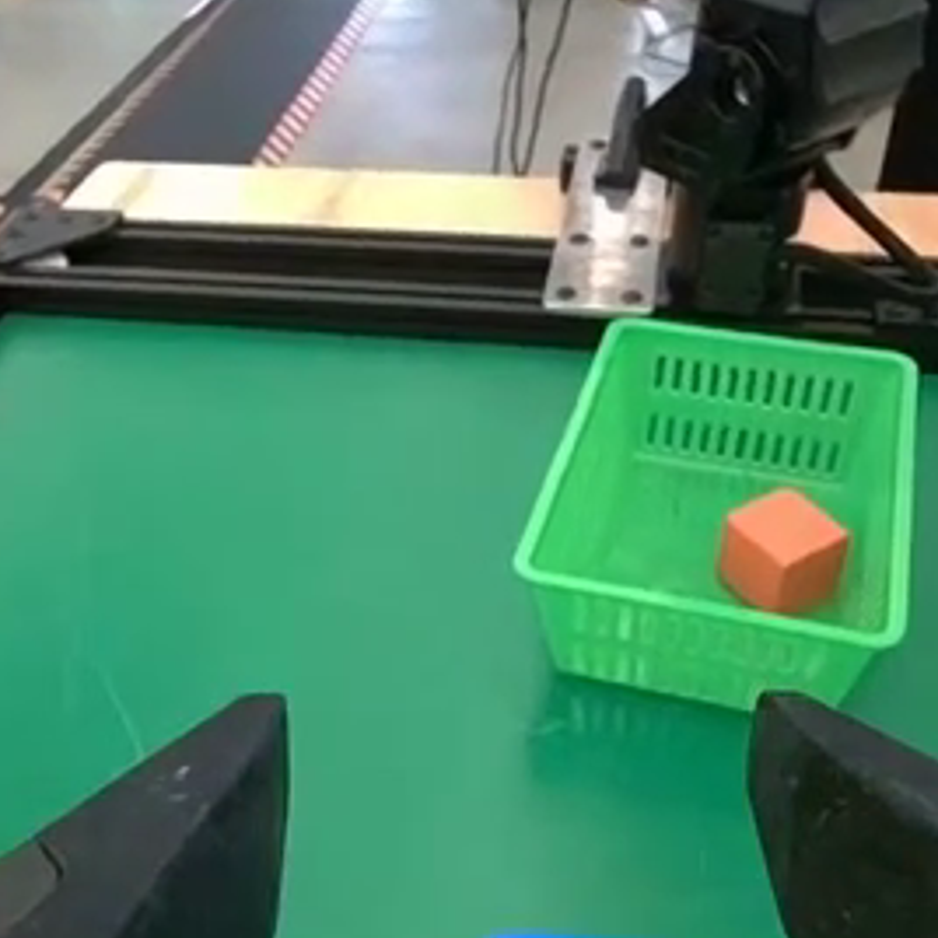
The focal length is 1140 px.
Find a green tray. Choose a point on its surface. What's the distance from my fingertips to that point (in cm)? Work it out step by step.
Where the fingertips would meet: pixel (521, 766), depth ~ 11.0 cm
Green tray: pixel (635, 502), depth ~ 44.0 cm
Ahead = object depth - fingertip depth = 44.0 - 11.0 = 33.0 cm
Right of the fingertips ~ 7.5 cm
Down from the fingertips ~ -4.5 cm
Distance = sqrt(ahead**2 + right**2 + down**2) = sqrt(33.0**2 + 7.5**2 + (-4.5)**2) = 34.1 cm
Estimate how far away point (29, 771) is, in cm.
36.7
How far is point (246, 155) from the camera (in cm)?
258.7
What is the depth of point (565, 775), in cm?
35.5
